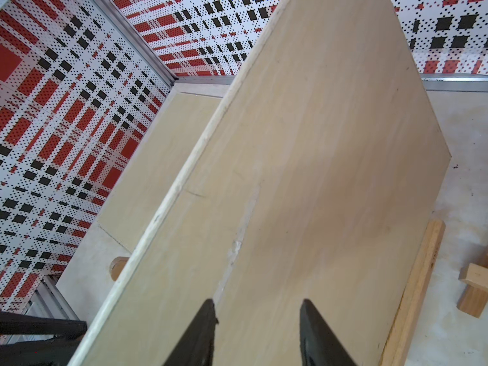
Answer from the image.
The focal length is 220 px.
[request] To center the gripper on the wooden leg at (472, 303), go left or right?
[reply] right
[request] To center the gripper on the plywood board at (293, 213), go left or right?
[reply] right
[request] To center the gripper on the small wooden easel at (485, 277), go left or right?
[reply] right
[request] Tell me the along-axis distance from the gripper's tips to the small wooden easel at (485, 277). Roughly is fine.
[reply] 12 cm
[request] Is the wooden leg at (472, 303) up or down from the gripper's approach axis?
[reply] down
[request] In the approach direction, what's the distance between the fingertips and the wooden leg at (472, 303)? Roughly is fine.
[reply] 12 cm
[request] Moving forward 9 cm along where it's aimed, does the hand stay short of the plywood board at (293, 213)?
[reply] no
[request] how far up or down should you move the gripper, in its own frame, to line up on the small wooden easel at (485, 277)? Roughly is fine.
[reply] down: 11 cm
